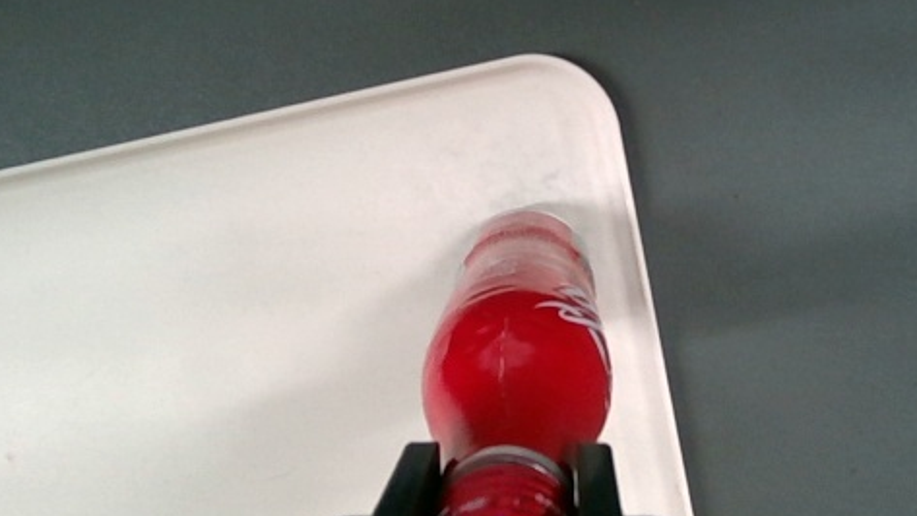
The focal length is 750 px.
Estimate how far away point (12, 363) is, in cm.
32.4
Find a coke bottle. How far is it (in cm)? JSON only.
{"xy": [516, 369], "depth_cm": 15.7}
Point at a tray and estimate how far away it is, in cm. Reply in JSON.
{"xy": [175, 326], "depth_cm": 32.0}
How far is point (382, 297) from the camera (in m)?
0.32
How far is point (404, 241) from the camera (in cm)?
31.2
